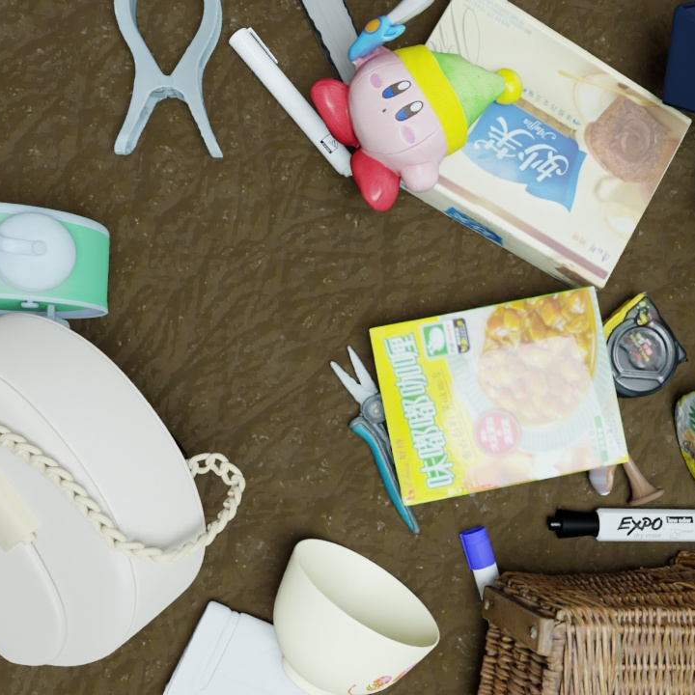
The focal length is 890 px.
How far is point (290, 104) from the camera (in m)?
0.658
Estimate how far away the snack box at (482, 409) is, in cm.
64.7
